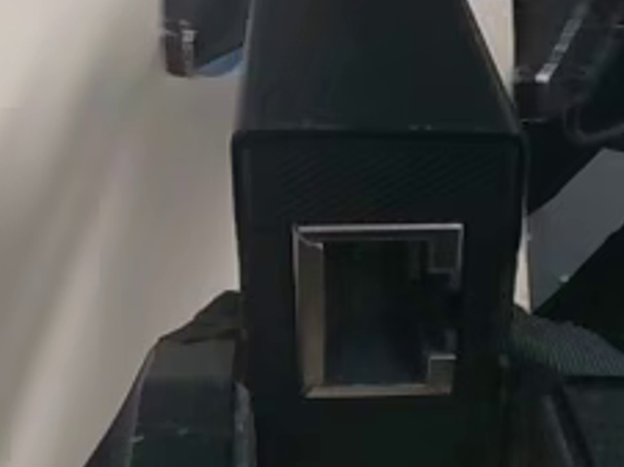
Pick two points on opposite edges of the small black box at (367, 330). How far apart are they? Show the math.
True span ≈ 1.9 cm
Opposite edges: (246, 334), (505, 327)
Span in the image = sqrt((505 - 246)^2 + (334 - 327)^2) = 259 px
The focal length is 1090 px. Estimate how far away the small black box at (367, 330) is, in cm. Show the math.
Distance from the camera = focal length * true span / span in the image = 1090 * 1.9 / 259 = 8.0 cm
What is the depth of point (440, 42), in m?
0.088
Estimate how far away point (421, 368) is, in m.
0.079
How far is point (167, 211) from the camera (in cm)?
29.1
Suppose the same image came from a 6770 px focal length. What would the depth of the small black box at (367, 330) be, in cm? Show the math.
Distance from the camera = focal length * true span / span in the image = 6770 * 1.9 / 259 = 49.7 cm
